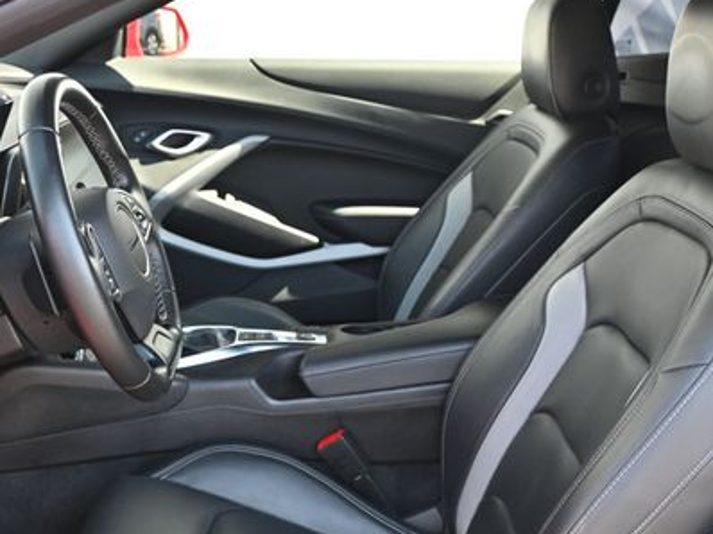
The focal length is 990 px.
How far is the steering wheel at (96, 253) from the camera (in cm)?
107.5
